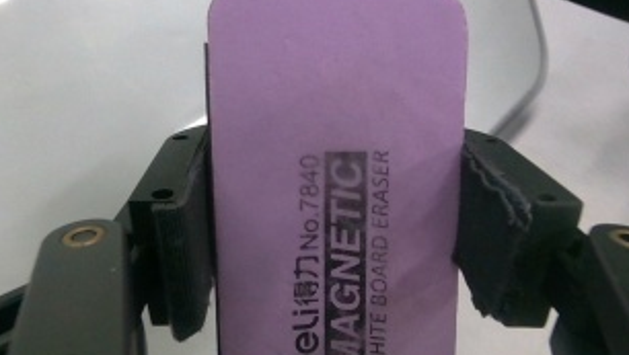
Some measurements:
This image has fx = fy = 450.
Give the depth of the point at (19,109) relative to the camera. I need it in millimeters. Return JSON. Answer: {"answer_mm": 128}
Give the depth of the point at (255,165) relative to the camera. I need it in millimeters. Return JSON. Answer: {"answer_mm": 93}
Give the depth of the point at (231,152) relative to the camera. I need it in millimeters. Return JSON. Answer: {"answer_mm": 92}
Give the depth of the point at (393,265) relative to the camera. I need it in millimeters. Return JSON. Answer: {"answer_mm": 98}
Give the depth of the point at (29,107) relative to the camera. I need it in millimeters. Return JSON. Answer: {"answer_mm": 130}
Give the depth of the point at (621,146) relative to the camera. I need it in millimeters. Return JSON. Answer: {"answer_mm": 331}
